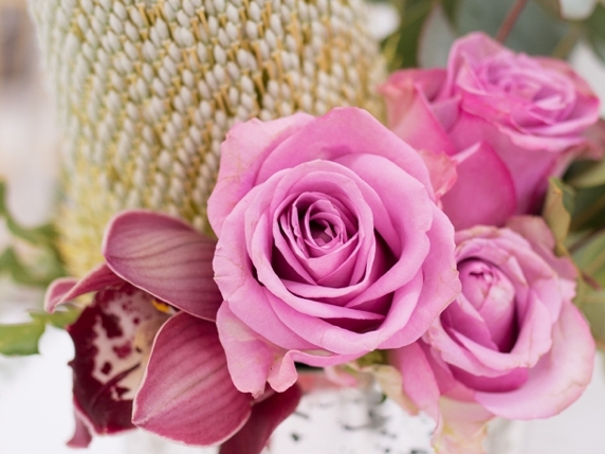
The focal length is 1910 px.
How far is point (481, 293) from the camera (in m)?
0.454
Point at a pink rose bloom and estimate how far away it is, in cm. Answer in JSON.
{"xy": [325, 243], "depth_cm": 43.8}
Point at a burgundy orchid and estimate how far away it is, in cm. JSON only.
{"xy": [164, 357], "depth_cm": 44.6}
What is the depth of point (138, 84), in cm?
46.9
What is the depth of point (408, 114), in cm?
47.8
